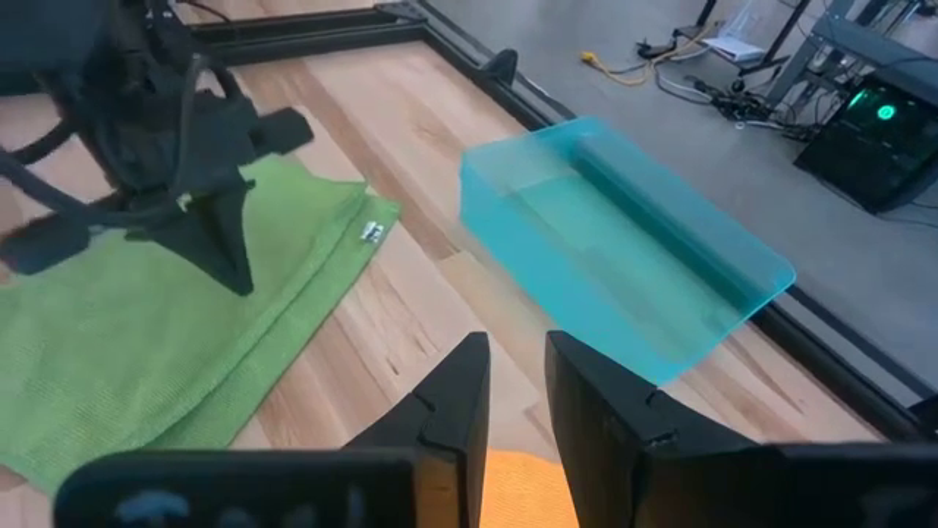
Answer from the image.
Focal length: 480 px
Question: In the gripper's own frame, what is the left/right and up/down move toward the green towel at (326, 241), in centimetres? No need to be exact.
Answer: The alignment correction needed for the green towel at (326, 241) in gripper coordinates is 14 cm to the left and 7 cm down.

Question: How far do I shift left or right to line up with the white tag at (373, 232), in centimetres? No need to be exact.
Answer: Laterally, the white tag at (373, 232) lies away from the gripper tips by 10 cm to the left.

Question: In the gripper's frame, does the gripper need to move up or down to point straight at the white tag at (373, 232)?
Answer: For pointing at the white tag at (373, 232), the required vertical shift in the gripper's own frame is down.

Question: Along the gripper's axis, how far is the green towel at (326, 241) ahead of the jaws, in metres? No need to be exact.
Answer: Measured along the approach axis, the fingertips are short of the green towel at (326, 241) by 0.30 m.

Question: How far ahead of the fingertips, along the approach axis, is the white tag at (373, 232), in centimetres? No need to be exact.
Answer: The axial distance from the jaws to the white tag at (373, 232) is 32 cm.

